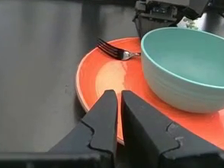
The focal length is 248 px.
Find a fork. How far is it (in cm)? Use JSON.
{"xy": [118, 52], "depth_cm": 41.2}
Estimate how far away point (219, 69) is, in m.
0.358
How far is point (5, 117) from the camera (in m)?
0.302
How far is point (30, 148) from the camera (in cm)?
26.5
